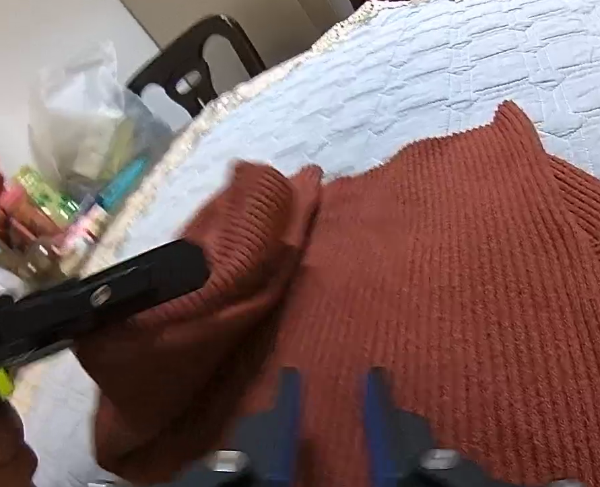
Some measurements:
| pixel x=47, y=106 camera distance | 825 mm. |
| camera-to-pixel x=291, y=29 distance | 1133 mm. |
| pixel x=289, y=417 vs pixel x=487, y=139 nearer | Pixel x=289, y=417. |
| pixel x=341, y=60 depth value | 484 mm. |
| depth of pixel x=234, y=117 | 574 mm. |
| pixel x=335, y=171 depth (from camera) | 286 mm. |
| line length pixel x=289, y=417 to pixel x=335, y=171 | 219 mm. |
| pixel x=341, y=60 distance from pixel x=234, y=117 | 177 mm. |
